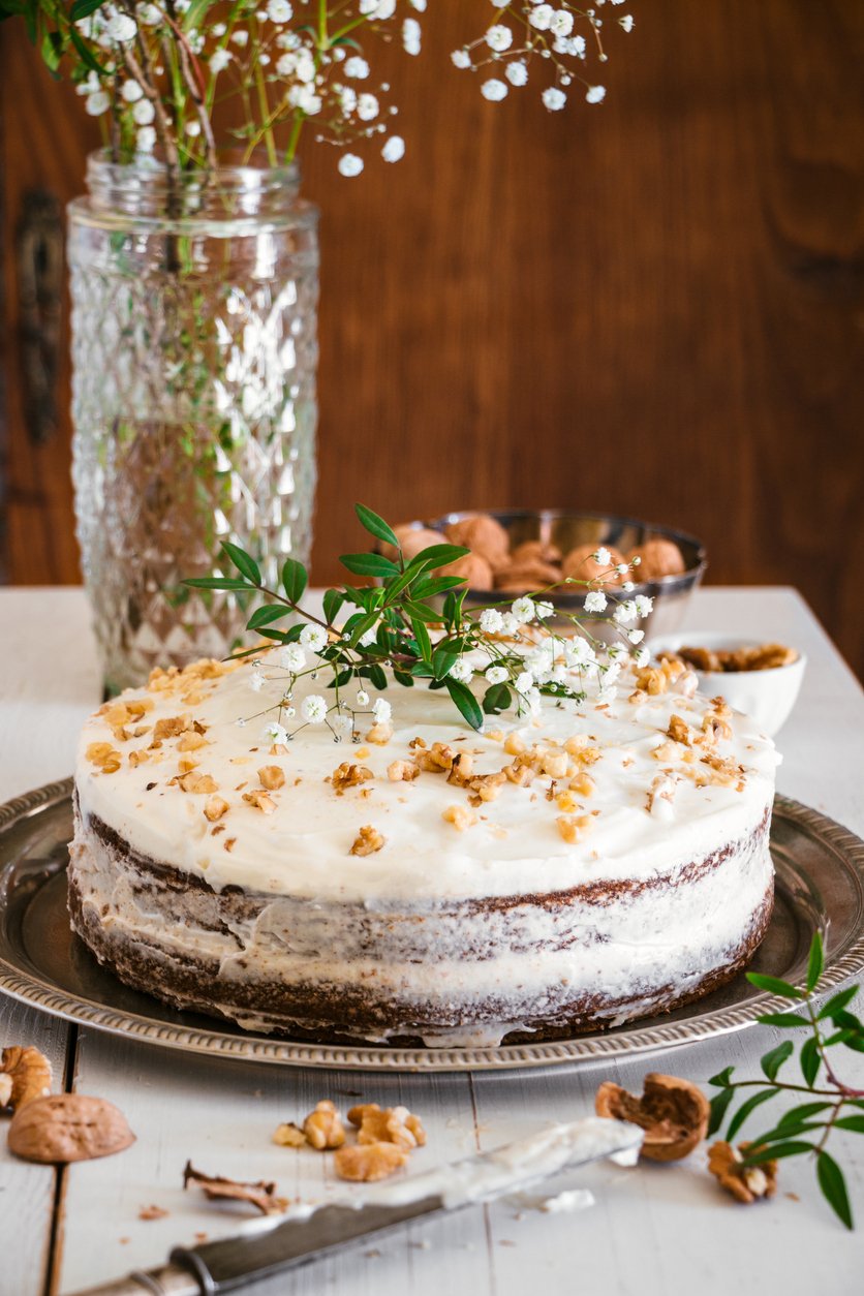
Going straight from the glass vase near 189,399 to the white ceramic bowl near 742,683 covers 26.9cm.
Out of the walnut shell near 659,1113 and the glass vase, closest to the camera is the walnut shell.
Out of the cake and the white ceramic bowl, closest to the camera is the cake.
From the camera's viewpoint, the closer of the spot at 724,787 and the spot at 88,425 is the spot at 724,787.
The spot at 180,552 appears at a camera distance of 108.0cm.
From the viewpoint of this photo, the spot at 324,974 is 76.0cm away.
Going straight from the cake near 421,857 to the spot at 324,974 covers 4.8cm.
